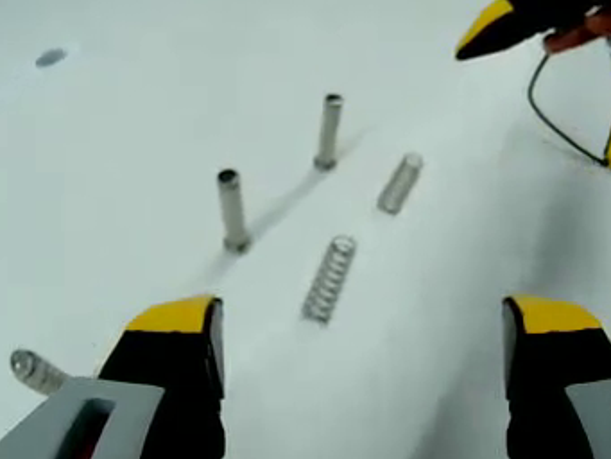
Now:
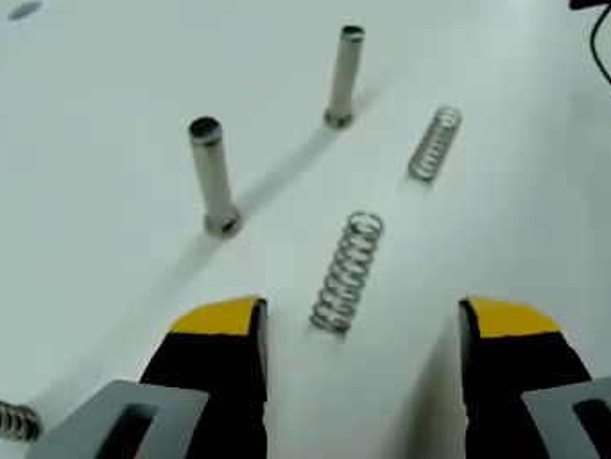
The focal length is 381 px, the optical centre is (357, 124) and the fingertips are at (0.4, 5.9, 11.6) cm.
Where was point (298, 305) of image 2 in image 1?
[291, 302]
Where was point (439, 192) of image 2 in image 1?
[402, 221]
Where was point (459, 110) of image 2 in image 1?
[422, 156]
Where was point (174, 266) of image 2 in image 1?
[201, 274]
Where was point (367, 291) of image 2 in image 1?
[343, 293]
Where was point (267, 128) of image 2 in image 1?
[270, 170]
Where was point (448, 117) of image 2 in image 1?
[413, 162]
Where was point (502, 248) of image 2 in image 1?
[451, 264]
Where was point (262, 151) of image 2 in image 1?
[268, 187]
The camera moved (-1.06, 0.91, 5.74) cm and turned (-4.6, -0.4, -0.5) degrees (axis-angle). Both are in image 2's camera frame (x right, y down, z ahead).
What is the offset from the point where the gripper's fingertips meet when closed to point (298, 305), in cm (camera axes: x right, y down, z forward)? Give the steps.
Match in image 1: (291, 302)
Lens distortion: too large to triangulate
Depth ≈ 13.5 cm
Right of the camera ≈ -2.3 cm
Down from the camera ≈ 7.0 cm
From the fingertips = (right, down, depth) − fingertips = (-2.3, 7.0, 13.5) − (0.4, 5.9, 11.6) = (-2.7, 1.1, 1.9) cm
Is that point where the fingertips would close? no
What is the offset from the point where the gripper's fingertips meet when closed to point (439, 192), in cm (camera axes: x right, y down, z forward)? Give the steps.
Match in image 1: (402, 221)
Lens distortion: small
With the camera's turn undone = (402, 221) rotated by (4.6, 0.4, 0.5) degrees = (403, 189)
Shift in x = 403 − 439 = -36 px
Pixels from centre = 403 − 357 = 46 px
Depth = (focal length × move right − pixels from centre × move ahead) ÷ shift = (381 × (-1.06) − 46 × 5.74) ÷ (-36) = (-403.86 − 264.04) ÷ (-36) = -667.9 ÷ (-36) = 18.6 cm
Right of the camera = (x − centre x) × depth ÷ focal length = (439 − 357) × 18.6 ÷ 381 = 4.0 cm
Down from the camera = (y − centre y) × depth ÷ focal length = (192 − 124) × 18.6 ÷ 381 = 3.3 cm
From the fingertips = (right, down, depth) − fingertips = (4.0, 3.3, 18.6) − (0.4, 5.9, 11.6) = (3.6, -2.6, 7.0) cm
Is that point where the fingertips would close? no
